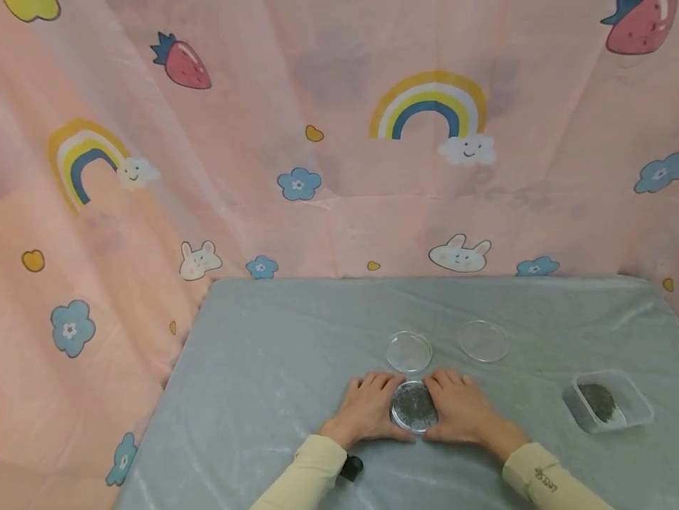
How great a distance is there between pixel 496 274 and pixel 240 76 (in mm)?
667

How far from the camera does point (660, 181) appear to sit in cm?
57.6

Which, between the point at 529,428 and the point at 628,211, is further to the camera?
the point at 628,211

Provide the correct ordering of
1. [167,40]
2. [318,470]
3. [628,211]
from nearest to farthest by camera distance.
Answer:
[318,470] < [167,40] < [628,211]

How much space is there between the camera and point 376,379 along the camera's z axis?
2.014ft

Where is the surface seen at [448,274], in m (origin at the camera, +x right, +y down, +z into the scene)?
(0.251, 0.049, 0.785)

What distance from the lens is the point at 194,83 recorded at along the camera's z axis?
1.787 ft

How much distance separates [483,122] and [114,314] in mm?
686

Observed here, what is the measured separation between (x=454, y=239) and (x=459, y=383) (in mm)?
313

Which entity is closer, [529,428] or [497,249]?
[529,428]

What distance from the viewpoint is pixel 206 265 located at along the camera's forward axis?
855mm

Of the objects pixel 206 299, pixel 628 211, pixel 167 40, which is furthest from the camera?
pixel 206 299

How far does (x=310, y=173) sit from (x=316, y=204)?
0.073 metres

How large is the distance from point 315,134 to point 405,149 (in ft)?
0.523

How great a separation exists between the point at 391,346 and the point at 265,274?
37.1 centimetres

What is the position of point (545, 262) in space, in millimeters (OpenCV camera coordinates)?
(443, 17, 734)

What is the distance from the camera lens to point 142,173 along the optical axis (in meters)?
0.650

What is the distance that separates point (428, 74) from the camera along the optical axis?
496mm

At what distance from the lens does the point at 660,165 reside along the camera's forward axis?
1.822 ft

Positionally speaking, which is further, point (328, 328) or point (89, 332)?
point (328, 328)

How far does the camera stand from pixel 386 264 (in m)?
0.796

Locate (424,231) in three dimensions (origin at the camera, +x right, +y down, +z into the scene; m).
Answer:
(0.175, -0.054, 0.706)

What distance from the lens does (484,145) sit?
1.846 ft
